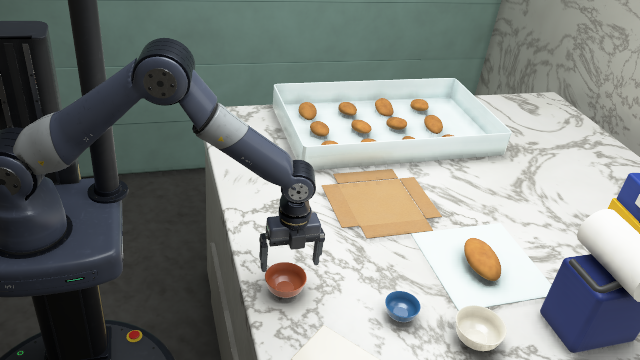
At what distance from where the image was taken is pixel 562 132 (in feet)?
6.981

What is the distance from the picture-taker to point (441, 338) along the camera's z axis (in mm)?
1264

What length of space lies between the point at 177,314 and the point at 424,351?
4.169 ft

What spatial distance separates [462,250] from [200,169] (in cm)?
184.5

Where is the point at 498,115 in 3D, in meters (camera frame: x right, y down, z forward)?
(0.681, -0.246, 2.189)

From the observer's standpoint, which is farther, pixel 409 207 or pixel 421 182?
pixel 421 182

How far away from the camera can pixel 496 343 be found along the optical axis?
47.36 inches

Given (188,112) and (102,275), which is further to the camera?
(102,275)

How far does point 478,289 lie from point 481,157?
0.645 metres

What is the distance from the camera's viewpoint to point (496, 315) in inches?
50.02

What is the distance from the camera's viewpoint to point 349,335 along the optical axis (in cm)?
124.5

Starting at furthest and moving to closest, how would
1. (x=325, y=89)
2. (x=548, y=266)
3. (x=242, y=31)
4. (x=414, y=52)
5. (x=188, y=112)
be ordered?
(x=414, y=52), (x=242, y=31), (x=325, y=89), (x=548, y=266), (x=188, y=112)

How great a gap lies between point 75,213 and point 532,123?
1639mm

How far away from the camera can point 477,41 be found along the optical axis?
3051 mm

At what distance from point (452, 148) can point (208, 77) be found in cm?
136.2

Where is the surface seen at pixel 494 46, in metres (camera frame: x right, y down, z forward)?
(0.924, -0.707, 3.036)

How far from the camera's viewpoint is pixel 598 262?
1.251 meters

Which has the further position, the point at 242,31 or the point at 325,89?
the point at 242,31

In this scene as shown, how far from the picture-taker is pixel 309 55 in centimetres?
282.3

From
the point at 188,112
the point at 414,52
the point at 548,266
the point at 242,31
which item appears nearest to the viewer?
the point at 188,112

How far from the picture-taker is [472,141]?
1865 mm

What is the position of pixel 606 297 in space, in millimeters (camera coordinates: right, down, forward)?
(583, 239, 1168)

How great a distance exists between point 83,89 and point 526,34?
225.2cm
